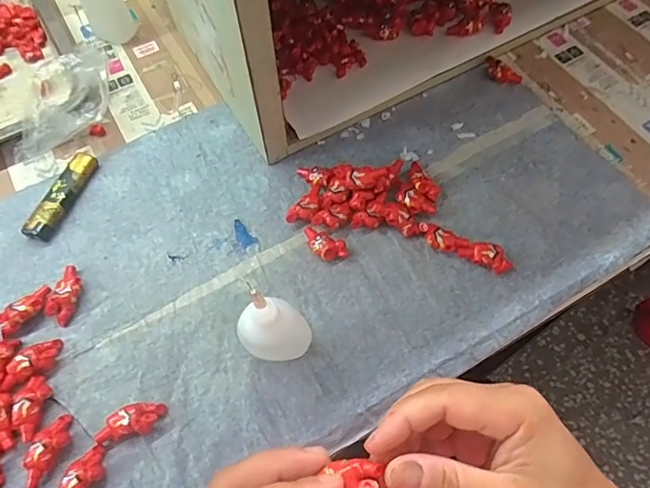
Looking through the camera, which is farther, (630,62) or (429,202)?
(630,62)

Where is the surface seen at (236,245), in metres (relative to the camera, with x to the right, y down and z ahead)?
(-0.068, 0.001, 0.370)

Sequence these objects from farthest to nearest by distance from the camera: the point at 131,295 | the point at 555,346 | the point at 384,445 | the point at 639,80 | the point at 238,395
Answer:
the point at 555,346, the point at 639,80, the point at 131,295, the point at 238,395, the point at 384,445

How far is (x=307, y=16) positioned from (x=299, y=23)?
0.012 m

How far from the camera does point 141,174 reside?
40.0cm

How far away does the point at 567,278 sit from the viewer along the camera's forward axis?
13.91 inches

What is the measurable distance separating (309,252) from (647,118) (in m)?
0.321

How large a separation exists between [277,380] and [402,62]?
30.1 cm

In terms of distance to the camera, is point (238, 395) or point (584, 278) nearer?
point (238, 395)

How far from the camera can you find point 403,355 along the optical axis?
33.0cm

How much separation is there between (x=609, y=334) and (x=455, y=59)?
85.7cm

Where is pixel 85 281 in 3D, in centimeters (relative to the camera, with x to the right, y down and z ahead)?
(-17.7, 2.8, 35.6)

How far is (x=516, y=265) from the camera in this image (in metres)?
0.359

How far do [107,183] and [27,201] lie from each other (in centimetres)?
6.5

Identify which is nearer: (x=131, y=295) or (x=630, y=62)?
(x=131, y=295)

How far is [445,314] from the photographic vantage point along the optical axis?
13.44 inches

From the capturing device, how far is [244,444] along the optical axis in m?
0.305

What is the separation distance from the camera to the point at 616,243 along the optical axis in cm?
36.3

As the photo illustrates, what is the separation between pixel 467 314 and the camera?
34.1 centimetres

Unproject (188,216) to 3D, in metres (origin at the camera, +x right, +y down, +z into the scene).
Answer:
(-0.108, -0.022, 0.381)

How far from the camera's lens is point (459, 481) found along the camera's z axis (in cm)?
22.1

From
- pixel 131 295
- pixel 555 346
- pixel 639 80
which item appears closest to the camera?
pixel 131 295

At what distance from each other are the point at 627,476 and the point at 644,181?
0.795 metres
